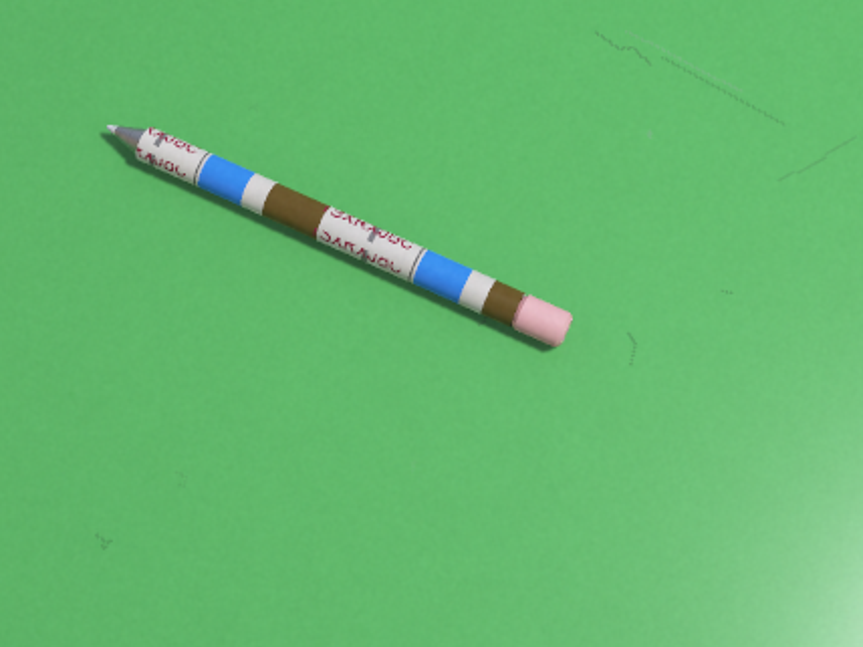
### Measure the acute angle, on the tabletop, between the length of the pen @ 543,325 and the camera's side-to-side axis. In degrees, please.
26

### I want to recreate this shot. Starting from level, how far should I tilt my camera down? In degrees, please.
72

